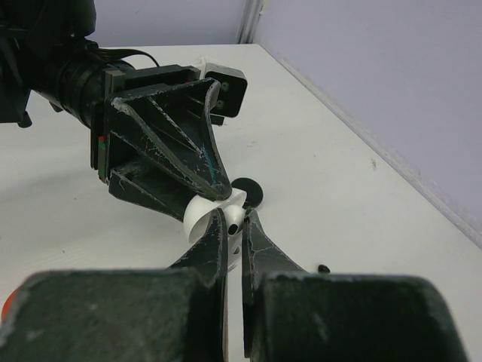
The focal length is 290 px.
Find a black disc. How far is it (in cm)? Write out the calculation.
Position in the image: (245, 184)
Edge pixels: (242, 178), (257, 206)
Apparent size = sqrt((257 - 242)^2 + (206 - 178)^2) = 32 px
Actual size: about 4.6 cm
Distance from the camera = focal length * actual size / apparent size = 290 * 4.6 / 32 = 41.7 cm
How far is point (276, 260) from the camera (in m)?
0.08
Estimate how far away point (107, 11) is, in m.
0.58
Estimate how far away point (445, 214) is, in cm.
50.4
